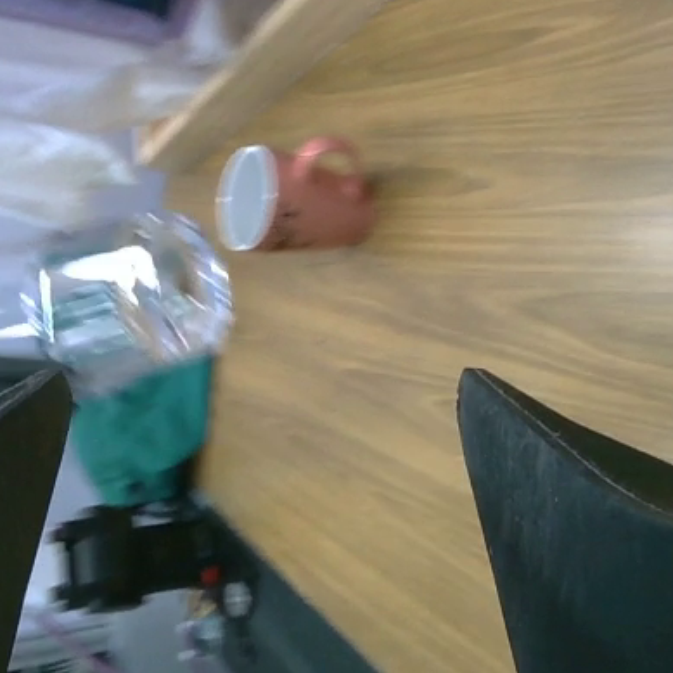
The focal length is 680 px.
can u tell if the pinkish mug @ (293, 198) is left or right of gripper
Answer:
right
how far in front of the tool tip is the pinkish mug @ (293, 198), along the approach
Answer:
9.3 in
